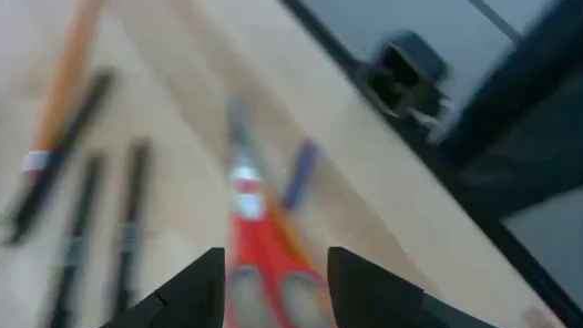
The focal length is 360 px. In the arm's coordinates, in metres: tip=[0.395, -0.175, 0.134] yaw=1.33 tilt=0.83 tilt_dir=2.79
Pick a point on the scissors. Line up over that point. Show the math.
Scissors: pixel (264, 314)
Where the gripper would land: (238, 322)
Error right in the image ~ 0.016 m
Error up in the image ~ 0.006 m
Image right, in the arm's axes = (cos(yaw), sin(yaw)) = (cos(1.33), sin(1.33)) = (0.238, 0.971)
Image up, in the arm's axes = (-sin(yaw), cos(yaw)) = (-0.971, 0.238)
Move = error right * image right + error up * image up = 0.016 * (0.238, 0.971) + 0.006 * (-0.971, 0.238) = (-0.002, 0.017) m
Goal = tip + move = (0.395, -0.175) + (-0.002, 0.017) = (0.393, -0.158) m
Distance to move = sqrt((-0.002)**2 + 0.017**2) = 0.017 m
Already lined up (within 0.02 m)? 0.017 < 0.02, so yes
